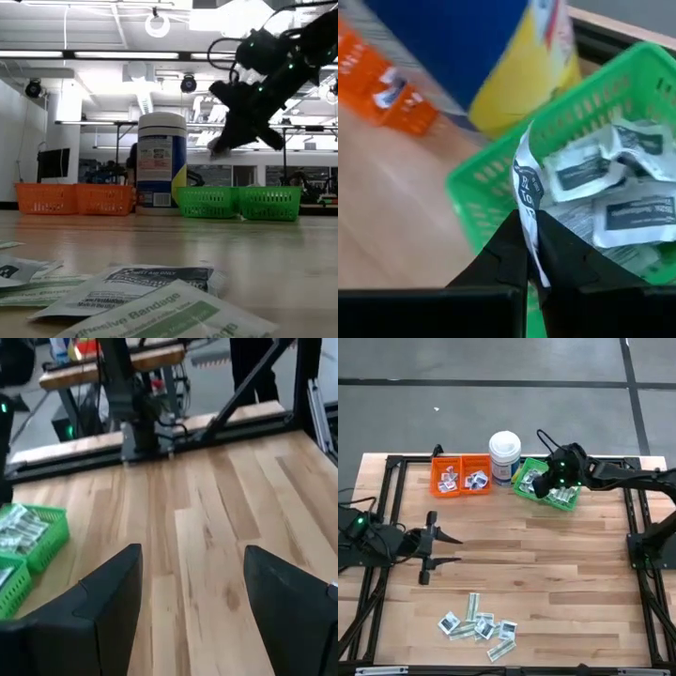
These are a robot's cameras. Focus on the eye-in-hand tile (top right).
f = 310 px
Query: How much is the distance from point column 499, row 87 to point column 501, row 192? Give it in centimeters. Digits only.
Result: 8.6
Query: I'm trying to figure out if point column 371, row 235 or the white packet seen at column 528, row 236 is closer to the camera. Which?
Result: white packet seen at column 528, row 236
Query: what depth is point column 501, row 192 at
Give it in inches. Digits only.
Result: 8.8
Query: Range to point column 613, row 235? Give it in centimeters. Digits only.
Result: 16.0
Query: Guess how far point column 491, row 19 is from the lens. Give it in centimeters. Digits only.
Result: 12.6
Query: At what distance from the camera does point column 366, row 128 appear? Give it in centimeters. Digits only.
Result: 31.8
